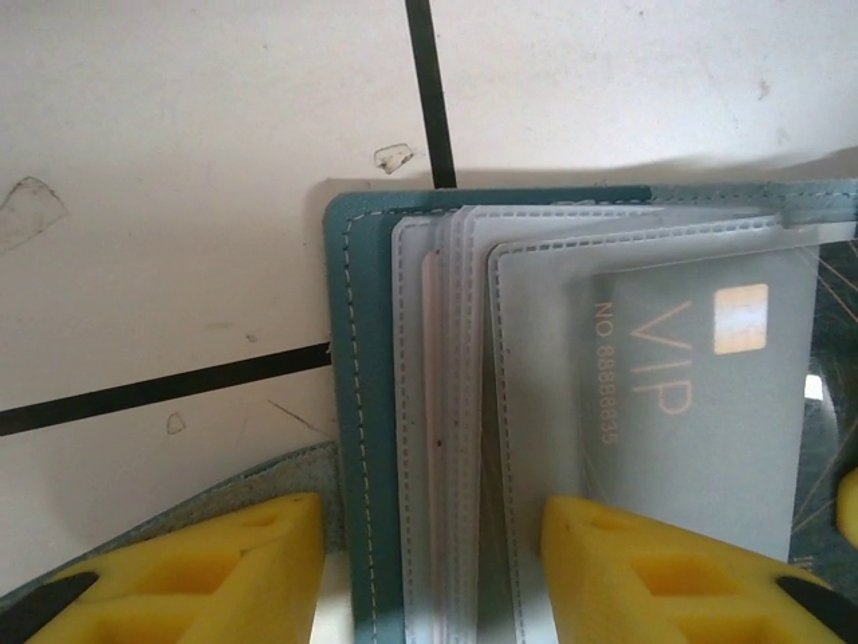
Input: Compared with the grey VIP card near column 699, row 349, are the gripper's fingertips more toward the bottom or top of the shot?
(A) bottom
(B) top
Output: (A)
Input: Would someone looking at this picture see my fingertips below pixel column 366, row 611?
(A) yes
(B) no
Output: (B)
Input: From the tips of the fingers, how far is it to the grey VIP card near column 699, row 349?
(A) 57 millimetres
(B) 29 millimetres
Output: (A)
